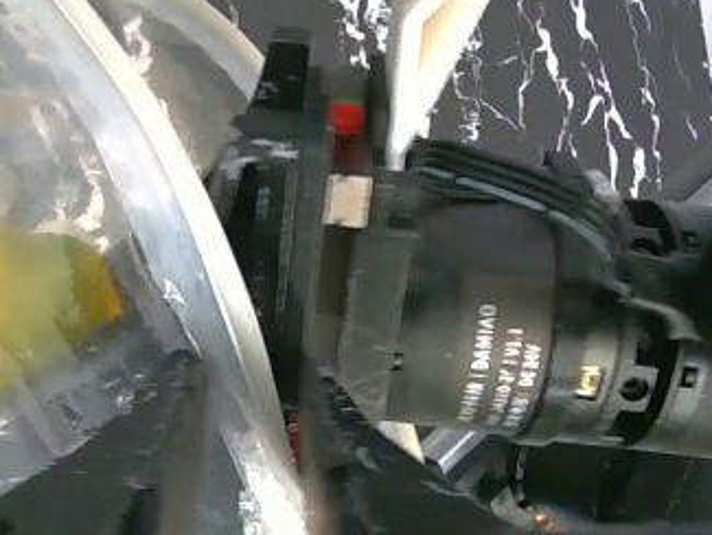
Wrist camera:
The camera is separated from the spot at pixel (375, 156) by 16 cm.
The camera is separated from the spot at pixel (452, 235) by 18 cm.
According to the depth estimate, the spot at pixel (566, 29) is 50 cm from the camera.
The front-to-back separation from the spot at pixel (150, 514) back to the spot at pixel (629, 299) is 9 cm.
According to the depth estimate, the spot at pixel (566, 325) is 17 cm from the camera.
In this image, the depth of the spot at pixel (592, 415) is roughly 18 cm.
